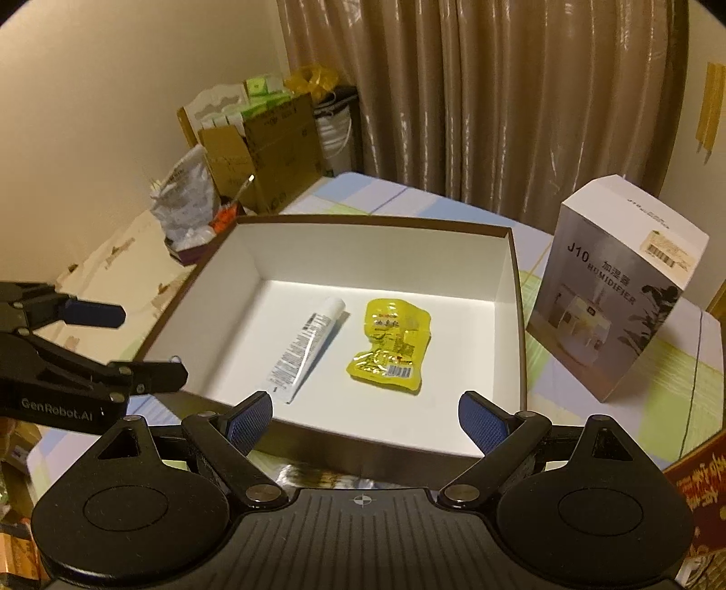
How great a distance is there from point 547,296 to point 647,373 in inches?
7.36

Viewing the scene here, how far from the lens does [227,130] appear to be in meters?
0.98

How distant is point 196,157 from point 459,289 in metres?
1.02

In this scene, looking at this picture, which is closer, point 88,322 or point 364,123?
point 88,322

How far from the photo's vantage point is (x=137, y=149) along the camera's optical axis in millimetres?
1230

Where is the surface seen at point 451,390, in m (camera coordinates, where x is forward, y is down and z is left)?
(0.346, 0.082, -0.095)

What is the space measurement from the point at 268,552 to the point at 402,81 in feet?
5.15

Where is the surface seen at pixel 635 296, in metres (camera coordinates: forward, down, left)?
(0.216, -0.015, -0.229)

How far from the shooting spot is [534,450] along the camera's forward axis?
72 millimetres

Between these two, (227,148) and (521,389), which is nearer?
(521,389)

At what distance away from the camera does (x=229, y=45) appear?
1265mm

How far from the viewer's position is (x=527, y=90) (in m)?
0.98

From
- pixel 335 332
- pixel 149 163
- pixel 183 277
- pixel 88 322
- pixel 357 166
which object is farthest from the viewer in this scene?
pixel 357 166

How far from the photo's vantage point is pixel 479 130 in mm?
1212

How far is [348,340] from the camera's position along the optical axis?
407 millimetres

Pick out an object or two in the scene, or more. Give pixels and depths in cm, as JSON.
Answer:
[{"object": "yellow snack packet", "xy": [390, 345], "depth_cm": 37.2}, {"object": "white humidifier box", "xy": [617, 291], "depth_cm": 23.2}, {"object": "white tube", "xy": [305, 350], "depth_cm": 38.4}]

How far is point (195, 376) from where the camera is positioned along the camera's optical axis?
367 mm

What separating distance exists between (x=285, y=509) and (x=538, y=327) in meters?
0.38
